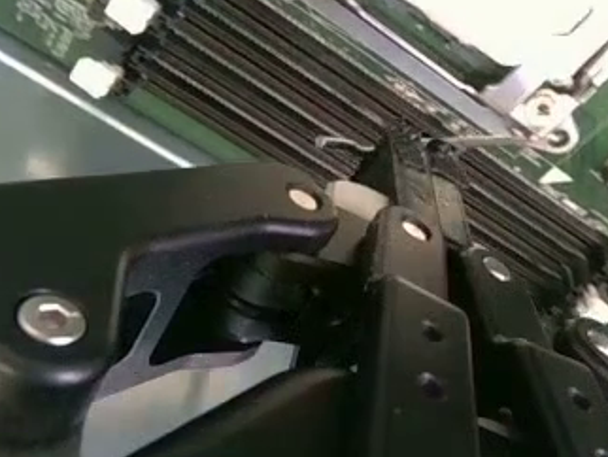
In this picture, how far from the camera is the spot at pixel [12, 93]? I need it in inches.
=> I'd estimate 7.3 in.
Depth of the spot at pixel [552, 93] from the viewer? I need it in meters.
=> Estimated at 0.179 m.
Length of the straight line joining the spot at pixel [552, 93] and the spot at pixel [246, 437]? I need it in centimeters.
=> Just about 13.6 cm.
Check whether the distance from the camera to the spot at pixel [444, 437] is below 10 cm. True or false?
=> True
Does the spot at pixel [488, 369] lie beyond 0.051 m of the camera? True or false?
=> True
